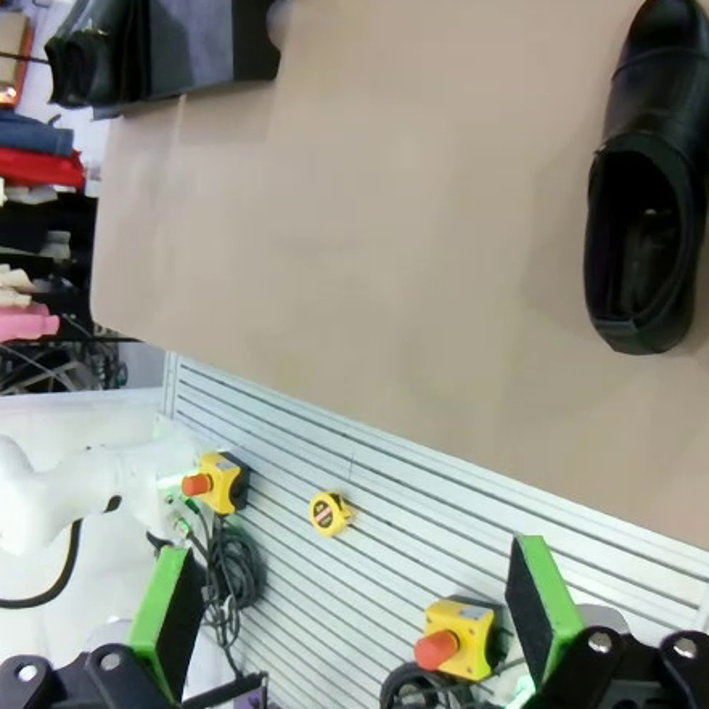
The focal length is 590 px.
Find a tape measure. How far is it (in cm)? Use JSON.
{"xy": [328, 512], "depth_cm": 80.4}
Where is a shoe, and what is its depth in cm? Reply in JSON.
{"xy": [663, 118], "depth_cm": 28.7}
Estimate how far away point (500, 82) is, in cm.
44.2
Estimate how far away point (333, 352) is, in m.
0.605
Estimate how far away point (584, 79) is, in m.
0.390
